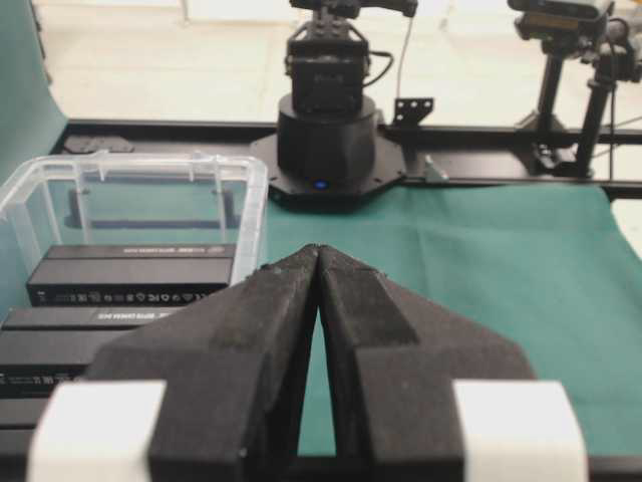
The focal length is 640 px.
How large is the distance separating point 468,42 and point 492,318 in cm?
318.0

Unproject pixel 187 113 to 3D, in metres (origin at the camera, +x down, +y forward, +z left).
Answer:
(-0.482, 2.517, 0.486)

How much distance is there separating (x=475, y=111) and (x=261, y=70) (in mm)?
1017

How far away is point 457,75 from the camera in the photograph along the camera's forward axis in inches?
117.25

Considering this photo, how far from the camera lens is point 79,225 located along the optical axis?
0.528m

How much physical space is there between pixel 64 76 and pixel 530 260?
2.700 meters

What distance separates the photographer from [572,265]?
2.147 ft

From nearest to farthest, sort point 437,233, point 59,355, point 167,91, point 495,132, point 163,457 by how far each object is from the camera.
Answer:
1. point 163,457
2. point 59,355
3. point 437,233
4. point 495,132
5. point 167,91

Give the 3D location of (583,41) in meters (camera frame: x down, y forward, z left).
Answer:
(-0.179, 0.583, -0.250)

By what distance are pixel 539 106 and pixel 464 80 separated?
2.131 m

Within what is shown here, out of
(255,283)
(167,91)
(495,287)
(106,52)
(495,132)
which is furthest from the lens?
(106,52)

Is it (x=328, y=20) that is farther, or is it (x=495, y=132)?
(x=495, y=132)

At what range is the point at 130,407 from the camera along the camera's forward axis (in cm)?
7.4

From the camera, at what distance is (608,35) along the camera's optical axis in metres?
0.760

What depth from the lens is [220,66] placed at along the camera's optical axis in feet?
9.947

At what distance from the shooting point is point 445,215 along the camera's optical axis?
0.735m

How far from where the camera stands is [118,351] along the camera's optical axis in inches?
3.34

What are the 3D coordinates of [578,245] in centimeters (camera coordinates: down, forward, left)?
(1.0, 68.8, -28.9)

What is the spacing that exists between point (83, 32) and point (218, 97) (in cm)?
131.5

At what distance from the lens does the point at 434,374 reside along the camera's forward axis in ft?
0.269

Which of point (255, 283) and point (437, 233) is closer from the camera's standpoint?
point (255, 283)

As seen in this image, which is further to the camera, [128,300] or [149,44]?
[149,44]

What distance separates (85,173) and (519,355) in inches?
18.67
